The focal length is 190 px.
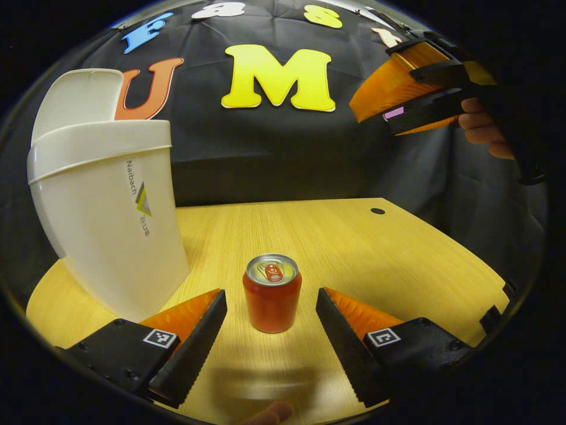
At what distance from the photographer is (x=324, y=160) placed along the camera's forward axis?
579 mm

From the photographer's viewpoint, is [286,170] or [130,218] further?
[286,170]

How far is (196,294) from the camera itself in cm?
25.7

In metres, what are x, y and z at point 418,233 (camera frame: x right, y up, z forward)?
(0.404, -0.066, 0.450)

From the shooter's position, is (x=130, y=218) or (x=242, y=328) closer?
(x=130, y=218)

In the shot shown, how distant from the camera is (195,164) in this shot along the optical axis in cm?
48.5

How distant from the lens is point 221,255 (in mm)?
367

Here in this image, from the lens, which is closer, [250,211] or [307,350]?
[307,350]

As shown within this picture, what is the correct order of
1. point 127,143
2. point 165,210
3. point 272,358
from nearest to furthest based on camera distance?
point 127,143 → point 272,358 → point 165,210

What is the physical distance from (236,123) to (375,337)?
1.816 feet

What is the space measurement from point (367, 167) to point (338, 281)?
50.7cm

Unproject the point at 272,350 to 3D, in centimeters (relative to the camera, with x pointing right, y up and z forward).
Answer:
(-1.0, -19.4, 17.5)

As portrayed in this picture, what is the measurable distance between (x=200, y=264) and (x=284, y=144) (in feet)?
1.387

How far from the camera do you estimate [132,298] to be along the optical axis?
0.525 ft

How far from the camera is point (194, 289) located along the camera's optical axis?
26.9cm

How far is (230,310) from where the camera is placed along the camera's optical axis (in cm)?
23.5

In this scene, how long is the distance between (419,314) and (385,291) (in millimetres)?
86

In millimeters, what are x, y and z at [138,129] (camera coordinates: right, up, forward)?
(-161, 108, 145)

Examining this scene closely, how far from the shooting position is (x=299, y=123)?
49.5 cm

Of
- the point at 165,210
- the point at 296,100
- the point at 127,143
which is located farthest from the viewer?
the point at 296,100

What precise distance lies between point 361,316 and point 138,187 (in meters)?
0.255

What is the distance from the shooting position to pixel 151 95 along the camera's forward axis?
1.160 feet

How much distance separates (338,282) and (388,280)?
0.101 m
